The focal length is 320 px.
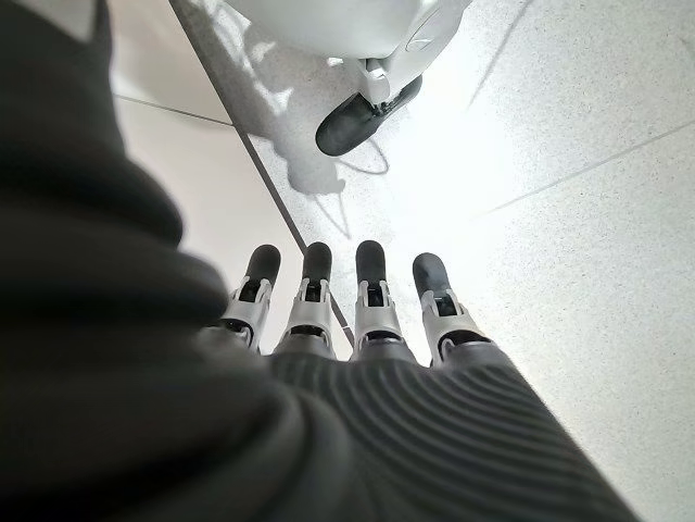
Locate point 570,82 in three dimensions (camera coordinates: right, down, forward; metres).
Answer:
(0.356, -0.254, 0.457)

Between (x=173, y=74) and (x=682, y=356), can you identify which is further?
(x=682, y=356)

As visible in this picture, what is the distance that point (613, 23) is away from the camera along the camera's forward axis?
1.411ft

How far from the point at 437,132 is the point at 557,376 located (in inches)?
18.10

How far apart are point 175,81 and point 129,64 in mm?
70

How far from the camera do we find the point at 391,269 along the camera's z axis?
55.5cm

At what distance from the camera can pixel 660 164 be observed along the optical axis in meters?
0.460

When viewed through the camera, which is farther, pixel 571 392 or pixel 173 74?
pixel 571 392

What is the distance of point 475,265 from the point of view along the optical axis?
0.531 m

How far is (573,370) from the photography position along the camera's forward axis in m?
0.545

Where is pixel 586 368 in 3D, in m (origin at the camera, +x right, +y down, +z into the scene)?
(0.449, 0.180, 0.541)

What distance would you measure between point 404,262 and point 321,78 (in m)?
0.321

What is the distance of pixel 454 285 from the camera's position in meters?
0.545

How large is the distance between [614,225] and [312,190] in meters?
0.468

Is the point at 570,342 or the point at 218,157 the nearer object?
the point at 218,157

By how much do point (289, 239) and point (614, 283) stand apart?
51.4cm

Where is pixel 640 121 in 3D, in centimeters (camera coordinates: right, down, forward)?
(45.6, -19.9, 45.2)

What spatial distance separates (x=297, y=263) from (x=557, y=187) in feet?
1.345

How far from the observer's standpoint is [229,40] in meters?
0.512

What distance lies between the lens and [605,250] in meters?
0.499

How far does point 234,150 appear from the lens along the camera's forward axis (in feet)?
1.404
